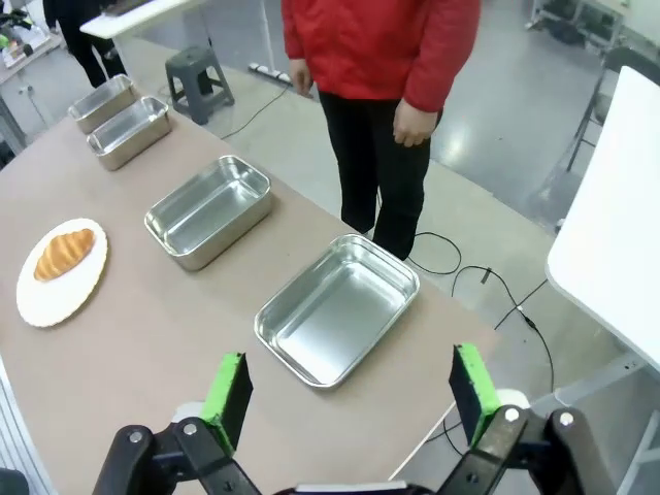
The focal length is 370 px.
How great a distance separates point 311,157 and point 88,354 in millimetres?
1659

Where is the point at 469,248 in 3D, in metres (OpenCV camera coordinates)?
(0.606, -0.029, 1.554)

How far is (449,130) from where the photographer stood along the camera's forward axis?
2021 mm

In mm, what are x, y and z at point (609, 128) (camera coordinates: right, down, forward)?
(683, -309, 694)

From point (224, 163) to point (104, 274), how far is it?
27.3 centimetres

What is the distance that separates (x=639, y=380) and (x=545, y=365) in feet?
1.64

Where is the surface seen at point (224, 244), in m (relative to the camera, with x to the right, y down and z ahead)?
(-0.156, -0.014, 0.532)

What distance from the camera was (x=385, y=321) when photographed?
1.536 feet

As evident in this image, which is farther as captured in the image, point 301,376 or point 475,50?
point 475,50

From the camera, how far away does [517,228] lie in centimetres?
159.7

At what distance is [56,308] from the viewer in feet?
1.62

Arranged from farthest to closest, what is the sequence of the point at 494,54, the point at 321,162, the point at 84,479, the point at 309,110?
the point at 494,54, the point at 309,110, the point at 321,162, the point at 84,479

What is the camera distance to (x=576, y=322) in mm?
1306

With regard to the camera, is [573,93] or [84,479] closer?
[84,479]

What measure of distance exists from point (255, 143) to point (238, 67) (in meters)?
1.03

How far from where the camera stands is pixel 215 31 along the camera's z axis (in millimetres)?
3145

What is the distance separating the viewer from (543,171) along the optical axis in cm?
179.3

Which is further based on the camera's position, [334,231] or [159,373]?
[334,231]

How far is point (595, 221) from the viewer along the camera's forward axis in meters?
0.54

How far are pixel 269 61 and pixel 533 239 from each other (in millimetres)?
2065

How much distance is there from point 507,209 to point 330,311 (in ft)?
4.87

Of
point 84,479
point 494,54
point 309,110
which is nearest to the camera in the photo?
point 84,479

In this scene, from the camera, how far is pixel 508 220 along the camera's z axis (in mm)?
1624
